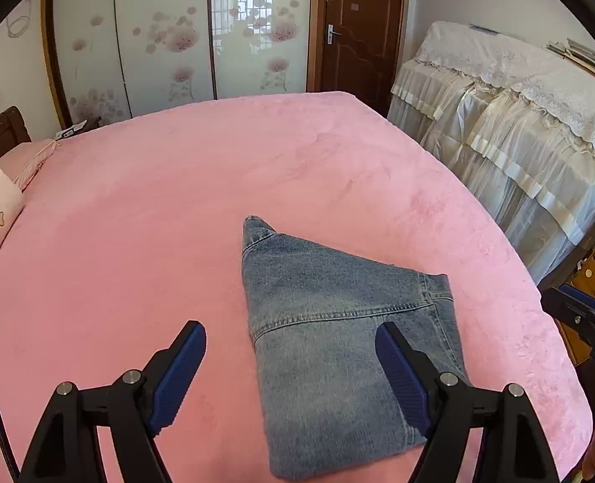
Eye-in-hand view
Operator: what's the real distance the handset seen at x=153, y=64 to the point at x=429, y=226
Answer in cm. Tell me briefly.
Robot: I can't see the handset here.
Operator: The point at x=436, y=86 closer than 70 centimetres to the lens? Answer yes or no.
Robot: no
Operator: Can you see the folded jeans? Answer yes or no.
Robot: yes
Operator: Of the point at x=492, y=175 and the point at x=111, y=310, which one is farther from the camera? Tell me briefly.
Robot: the point at x=492, y=175
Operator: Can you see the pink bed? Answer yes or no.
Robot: yes
